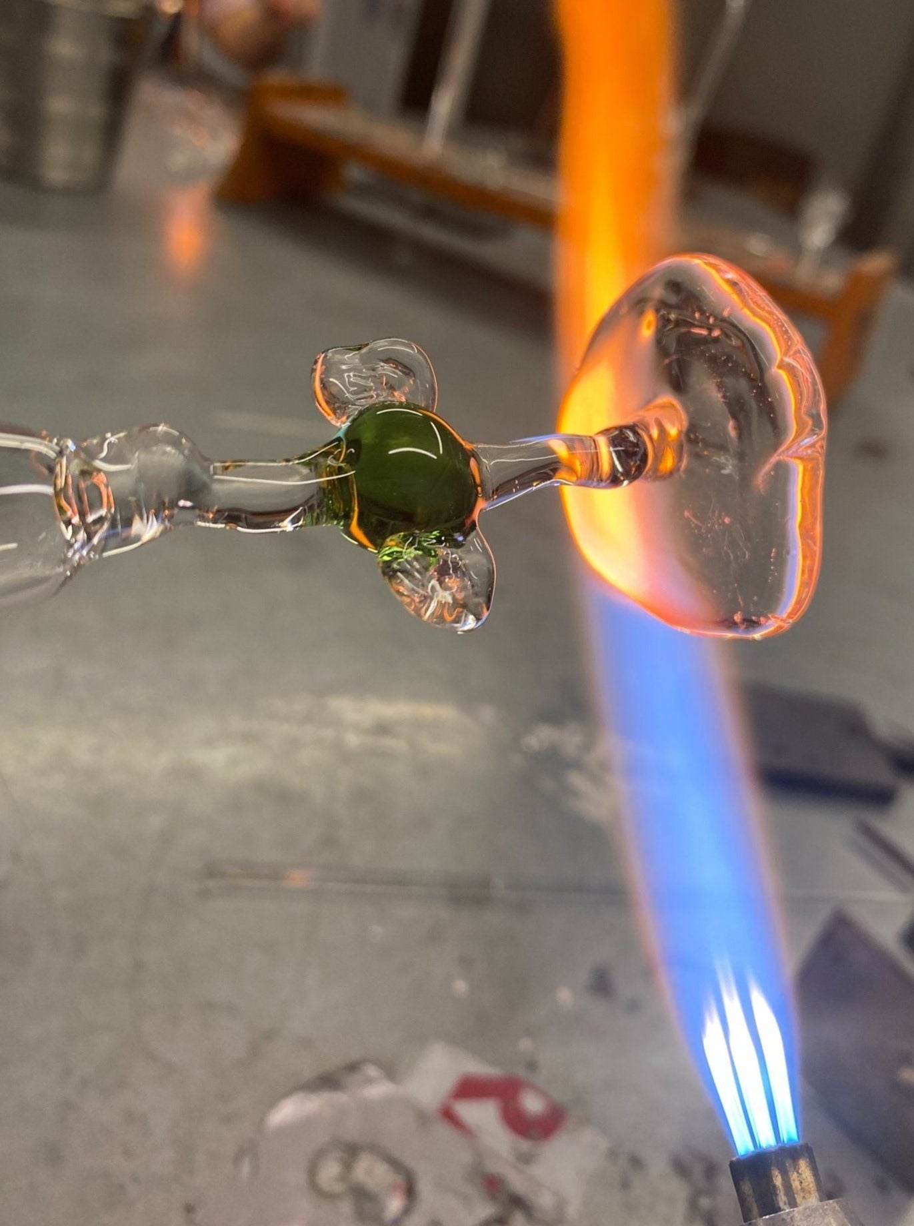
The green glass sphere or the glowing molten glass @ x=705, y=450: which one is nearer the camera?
green glass sphere
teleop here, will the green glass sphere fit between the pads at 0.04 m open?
Yes.
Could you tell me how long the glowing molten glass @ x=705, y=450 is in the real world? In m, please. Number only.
0.055
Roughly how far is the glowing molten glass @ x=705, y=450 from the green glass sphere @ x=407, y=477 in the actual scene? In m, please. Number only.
0.056
